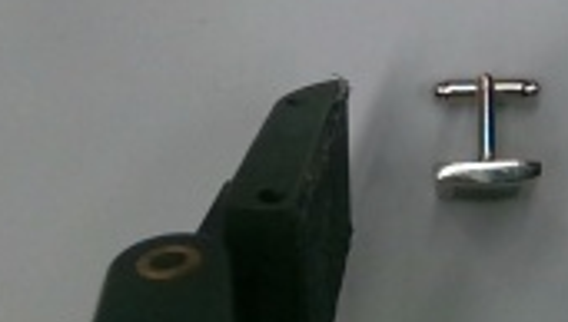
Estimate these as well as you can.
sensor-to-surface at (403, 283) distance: 0.125 meters
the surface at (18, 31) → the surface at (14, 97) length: 0.012 meters
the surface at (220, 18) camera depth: 0.131 meters
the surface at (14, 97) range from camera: 0.140 meters
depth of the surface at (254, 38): 0.130 meters
